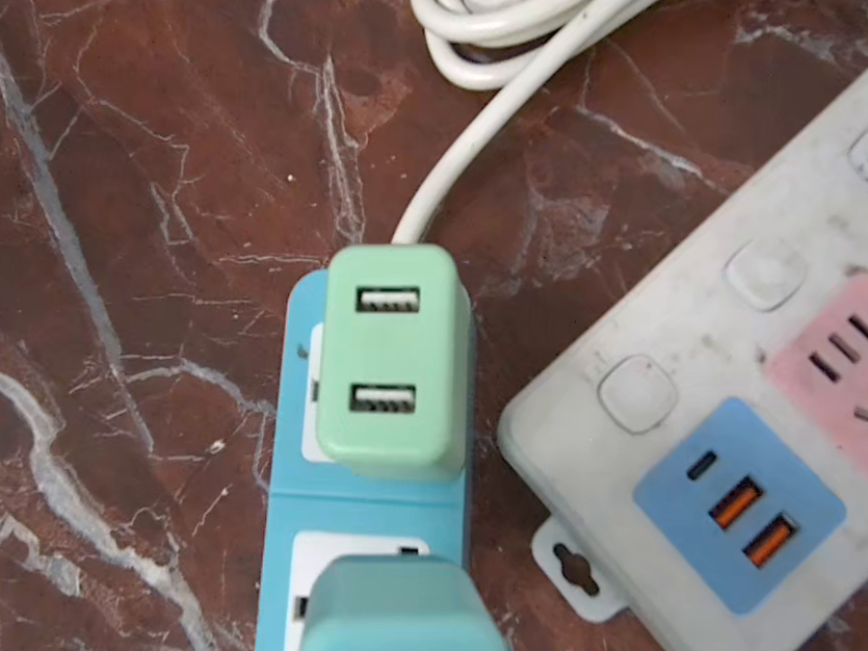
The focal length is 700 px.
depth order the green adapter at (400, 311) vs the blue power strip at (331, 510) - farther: The blue power strip
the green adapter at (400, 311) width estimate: 2.8 centimeters
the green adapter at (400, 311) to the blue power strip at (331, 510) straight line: 6.0 centimeters
